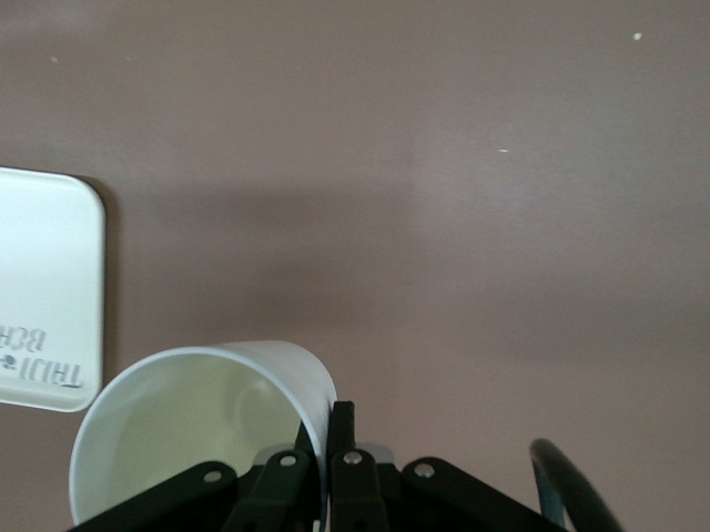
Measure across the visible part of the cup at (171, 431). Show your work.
Actual size ~ 7.7 cm
Opposite edges: (77, 438), (327, 422)
Size in the image = sqrt((327 - 77)**2 + (438 - 422)**2) = 251 px
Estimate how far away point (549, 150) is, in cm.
33.4
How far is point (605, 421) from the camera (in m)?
0.369
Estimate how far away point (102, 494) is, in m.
0.136
